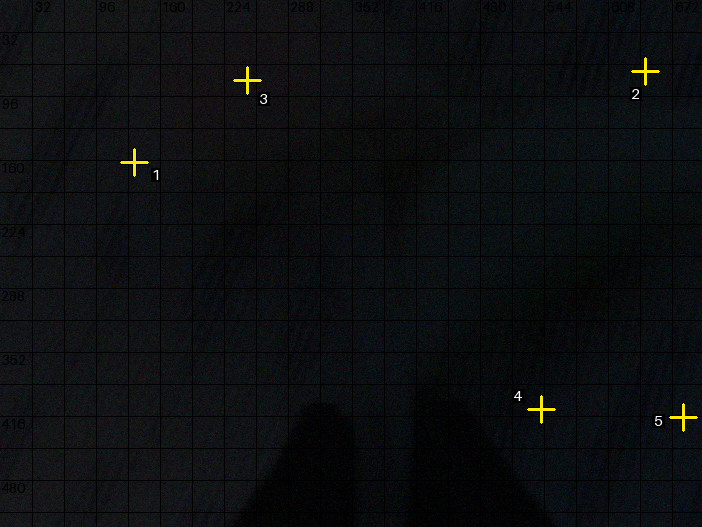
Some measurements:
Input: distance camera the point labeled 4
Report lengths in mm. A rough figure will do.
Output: It's about 122 mm away.
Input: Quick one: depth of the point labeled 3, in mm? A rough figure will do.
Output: Looks like 121 mm.
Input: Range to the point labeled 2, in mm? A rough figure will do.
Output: The point labeled 2 sits about 121 mm away.
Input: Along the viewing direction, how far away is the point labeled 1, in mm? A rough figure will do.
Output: 123 mm.
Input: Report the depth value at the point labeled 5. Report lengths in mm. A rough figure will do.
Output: Approximately 121 mm.
